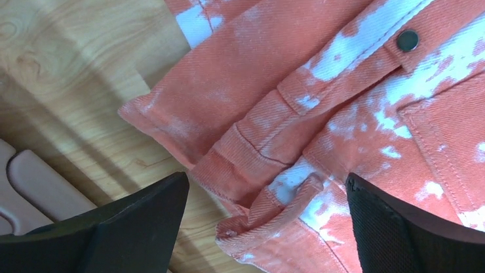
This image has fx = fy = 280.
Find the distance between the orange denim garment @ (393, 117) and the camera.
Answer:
12.5 cm
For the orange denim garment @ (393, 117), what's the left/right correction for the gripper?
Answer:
Right 5.8 cm
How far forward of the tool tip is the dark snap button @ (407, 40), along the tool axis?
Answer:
0.9 cm
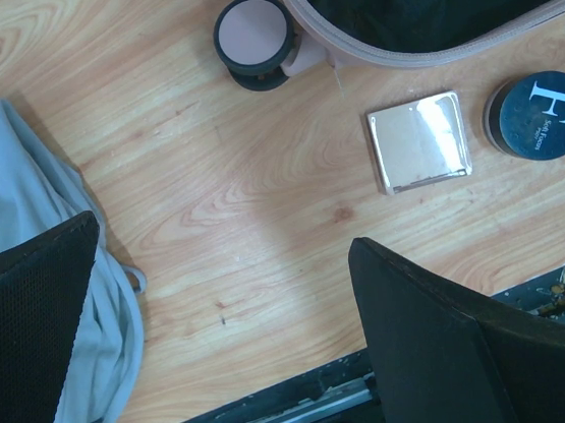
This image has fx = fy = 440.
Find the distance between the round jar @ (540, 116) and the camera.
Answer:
30.8 cm
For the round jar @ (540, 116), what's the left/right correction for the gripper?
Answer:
Right 22.2 cm
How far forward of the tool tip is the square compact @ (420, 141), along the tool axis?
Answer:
16.1 cm
